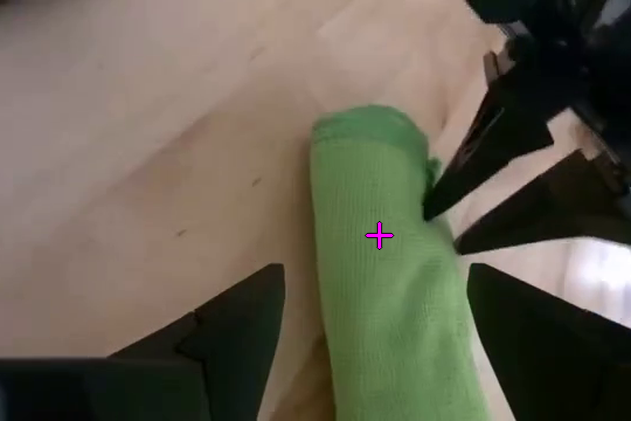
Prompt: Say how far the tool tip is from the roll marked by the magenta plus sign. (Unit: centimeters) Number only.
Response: 4.4

